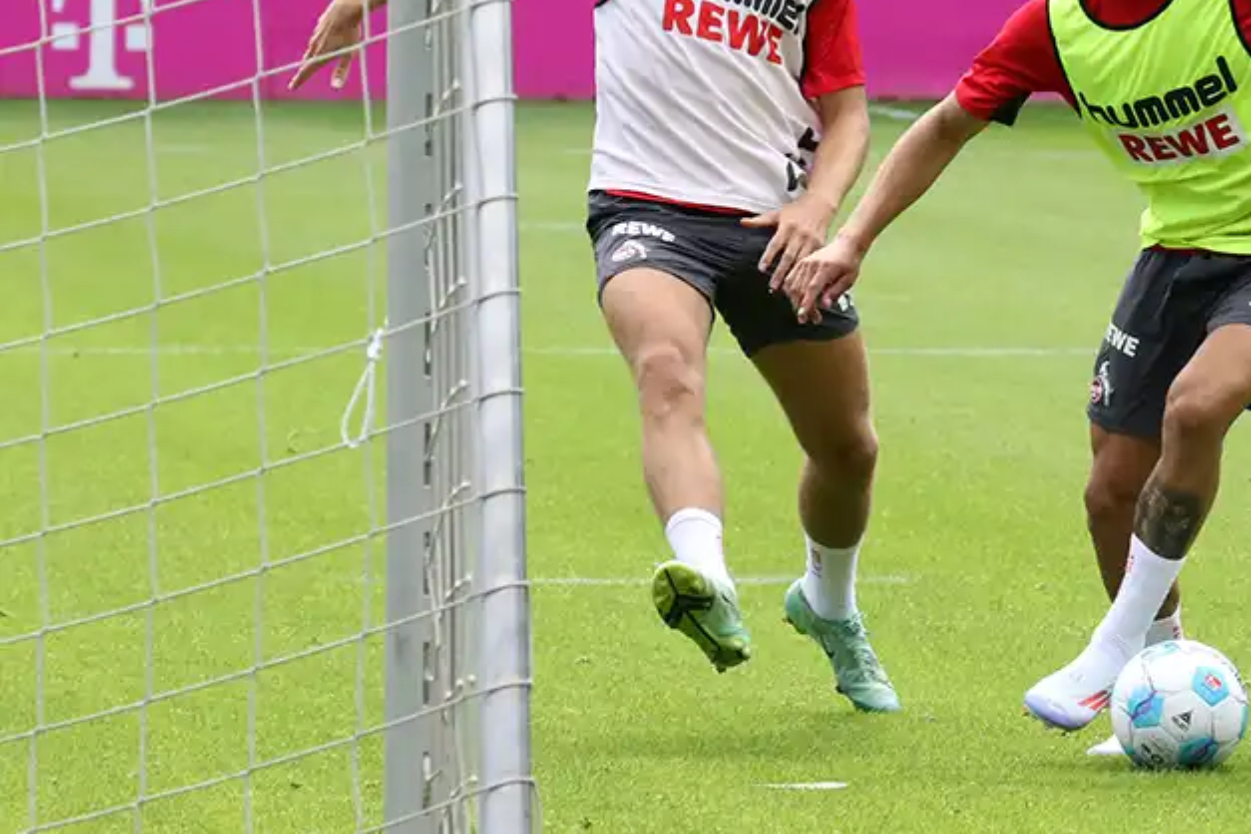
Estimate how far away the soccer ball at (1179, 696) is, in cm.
1322.7
